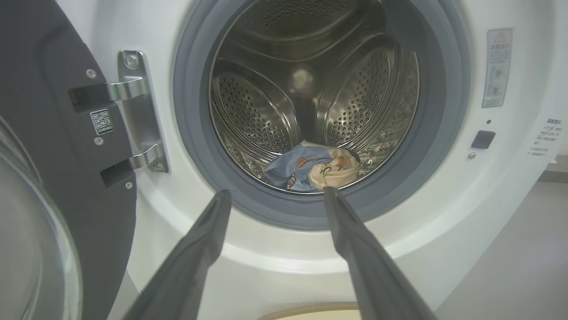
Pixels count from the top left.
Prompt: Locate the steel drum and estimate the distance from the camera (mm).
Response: (266, 111), 563 mm

